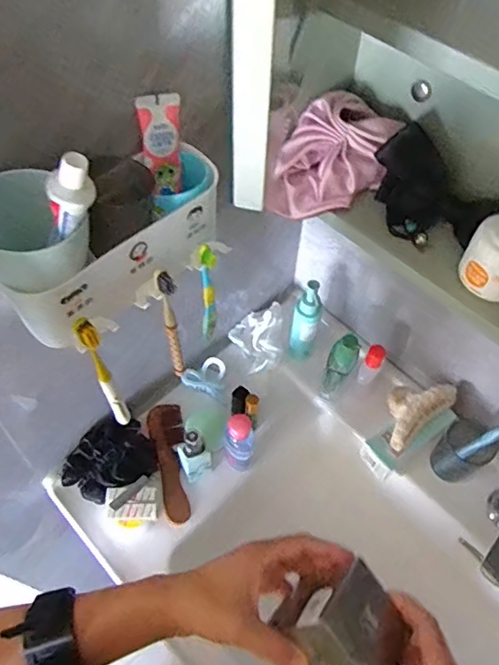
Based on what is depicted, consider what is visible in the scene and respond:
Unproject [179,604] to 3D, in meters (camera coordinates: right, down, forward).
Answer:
(-0.050, 0.192, 0.368)

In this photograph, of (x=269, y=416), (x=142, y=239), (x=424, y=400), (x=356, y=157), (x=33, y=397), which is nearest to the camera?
(x=142, y=239)

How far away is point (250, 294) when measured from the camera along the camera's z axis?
0.829 metres

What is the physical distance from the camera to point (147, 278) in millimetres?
459

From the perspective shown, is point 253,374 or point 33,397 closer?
point 33,397

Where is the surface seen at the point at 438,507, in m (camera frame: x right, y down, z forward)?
(0.285, 0.264, 0.786)

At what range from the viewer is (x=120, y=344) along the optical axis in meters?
0.615

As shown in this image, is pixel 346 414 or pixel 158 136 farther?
pixel 346 414

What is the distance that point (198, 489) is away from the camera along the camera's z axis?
0.694 meters

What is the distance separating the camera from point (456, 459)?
0.683 meters

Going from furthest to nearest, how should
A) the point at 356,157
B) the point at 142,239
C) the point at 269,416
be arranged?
the point at 269,416 → the point at 356,157 → the point at 142,239

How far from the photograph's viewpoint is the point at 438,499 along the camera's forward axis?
0.785 metres

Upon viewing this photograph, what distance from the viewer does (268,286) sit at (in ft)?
2.727

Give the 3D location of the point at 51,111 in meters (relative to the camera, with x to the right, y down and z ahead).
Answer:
(-0.145, -0.162, 0.383)

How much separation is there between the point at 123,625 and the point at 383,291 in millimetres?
503

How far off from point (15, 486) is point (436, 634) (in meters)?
0.522

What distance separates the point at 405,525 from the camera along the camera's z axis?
2.631 feet

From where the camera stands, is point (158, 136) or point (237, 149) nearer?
point (237, 149)

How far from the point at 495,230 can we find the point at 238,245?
0.352 metres

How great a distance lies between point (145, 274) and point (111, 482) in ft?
1.075

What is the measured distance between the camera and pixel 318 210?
51.4 centimetres

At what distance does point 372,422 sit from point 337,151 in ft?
1.403

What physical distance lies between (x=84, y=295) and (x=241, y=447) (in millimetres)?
318
